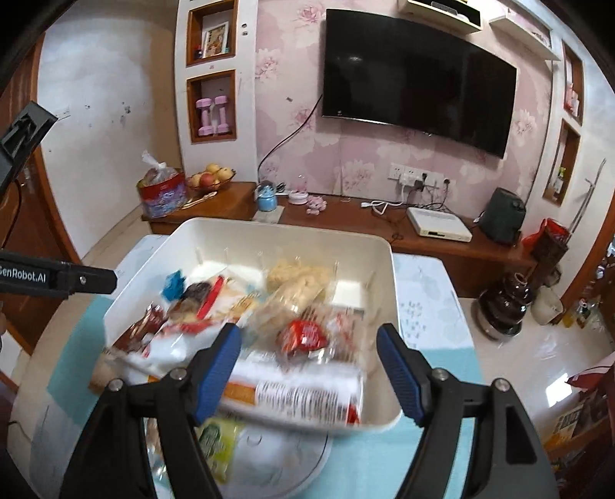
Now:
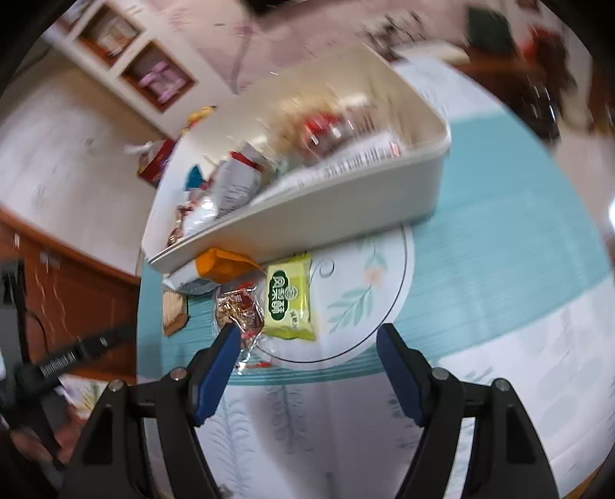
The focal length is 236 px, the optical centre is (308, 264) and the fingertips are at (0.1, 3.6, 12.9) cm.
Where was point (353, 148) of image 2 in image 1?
[322, 378]
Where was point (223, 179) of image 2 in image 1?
[201, 326]
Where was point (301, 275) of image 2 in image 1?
[232, 437]
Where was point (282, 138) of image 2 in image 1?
[269, 322]
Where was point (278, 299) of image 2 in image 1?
[207, 445]
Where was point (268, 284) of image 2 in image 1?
[202, 430]
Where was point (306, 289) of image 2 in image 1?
[232, 450]
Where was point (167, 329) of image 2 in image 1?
[92, 386]
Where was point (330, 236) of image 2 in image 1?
[268, 422]
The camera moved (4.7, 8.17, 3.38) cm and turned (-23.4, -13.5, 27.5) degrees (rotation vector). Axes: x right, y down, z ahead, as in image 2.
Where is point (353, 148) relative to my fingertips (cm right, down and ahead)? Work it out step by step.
Same point in image 1: (322, 378)
Lens distortion: too large to triangulate
Depth ≈ 14.7 cm
Right of the camera ≈ 3.1 cm
Down from the camera ≈ -8.0 cm
From the fingertips = (right, down, depth) - fingertips = (3.1, -8.0, 14.7) - (0.1, 3.6, 12.9) = (3.0, -11.6, 1.8) cm
Would the fingertips close on that exact spot? no
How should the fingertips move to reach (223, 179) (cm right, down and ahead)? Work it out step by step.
Same point in image 1: (201, 326)
Lens distortion: too large to triangulate
Depth ≈ 17.8 cm
Right of the camera ≈ -7.1 cm
Down from the camera ≈ -7.1 cm
From the fingertips = (right, down, depth) - fingertips = (-7.1, -7.1, 17.8) - (0.1, 3.6, 12.9) = (-7.2, -10.7, 4.9) cm
Would the fingertips close on that exact spot? no
